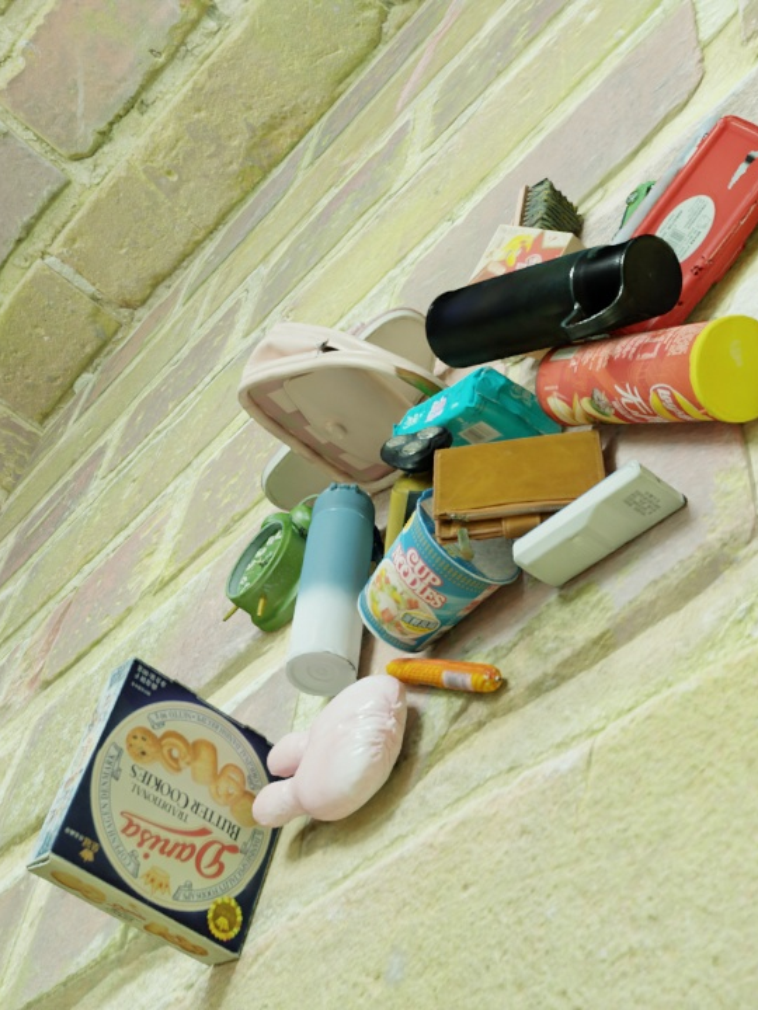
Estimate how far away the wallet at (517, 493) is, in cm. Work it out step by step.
Edge pixels: (431, 499), (606, 476)
Actual size across the line of sight: about 13.3 cm
Size in pixels = sqrt((606 - 431)^2 + (499 - 476)^2) = 177 px
Focal length: about 1290 px
Depth = focal length * actual size / size in pixels = 1290 * 13.3 / 177 = 96.9 cm
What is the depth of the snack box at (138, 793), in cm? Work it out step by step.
Edge pixels: (227, 714), (124, 922)
Actual size across the line of sight: about 18.5 cm
Size in pixels = sqrt((227 - 124)^2 + (922 - 714)^2) = 232 px
Depth = focal length * actual size / size in pixels = 1290 * 18.5 / 232 = 102.9 cm
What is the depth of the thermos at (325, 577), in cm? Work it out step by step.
Edge pixels: (349, 484), (319, 696)
Actual size across the line of sight: about 19.6 cm
Size in pixels = sqrt((349 - 319)^2 + (696 - 484)^2) = 214 px
Depth = focal length * actual size / size in pixels = 1290 * 19.6 / 214 = 118.1 cm
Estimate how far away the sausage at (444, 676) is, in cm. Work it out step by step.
Edge pixels: (384, 669), (505, 680)
Actual size across the line of sight: about 9.2 cm
Size in pixels = sqrt((505 - 384)^2 + (680 - 669)^2) = 121 px
Depth = focal length * actual size / size in pixels = 1290 * 9.2 / 121 = 98.1 cm
